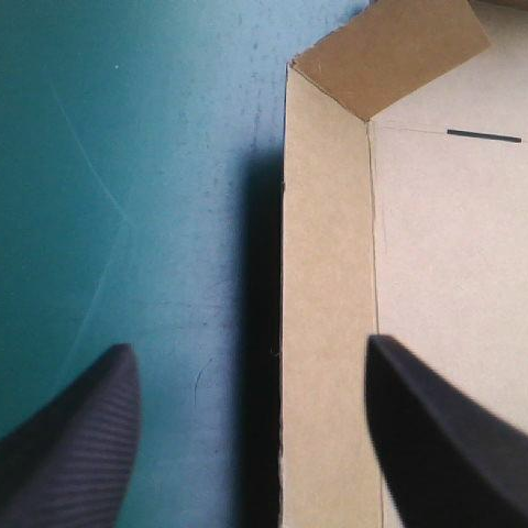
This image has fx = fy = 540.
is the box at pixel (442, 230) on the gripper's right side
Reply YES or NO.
YES

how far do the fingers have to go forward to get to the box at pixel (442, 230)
Roughly 24.2 centimeters

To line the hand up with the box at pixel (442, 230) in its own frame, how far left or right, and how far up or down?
Right by 13.2 centimeters, down by 5.4 centimeters

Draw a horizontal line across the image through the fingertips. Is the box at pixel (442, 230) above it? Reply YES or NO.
YES

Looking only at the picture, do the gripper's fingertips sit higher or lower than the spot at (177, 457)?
Higher

